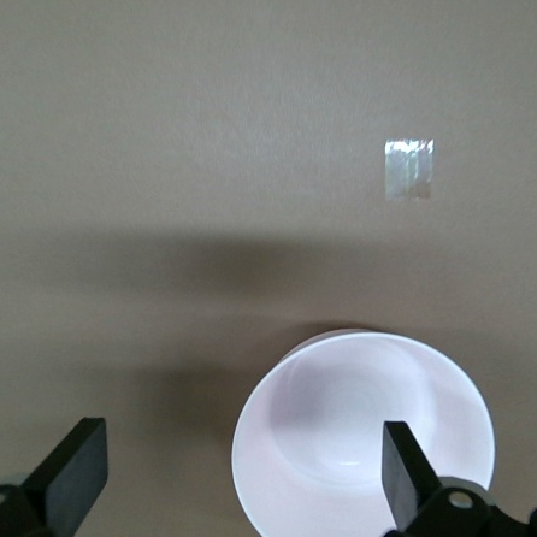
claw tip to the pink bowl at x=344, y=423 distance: 11cm
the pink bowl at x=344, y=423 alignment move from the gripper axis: right by 5cm / down by 4cm
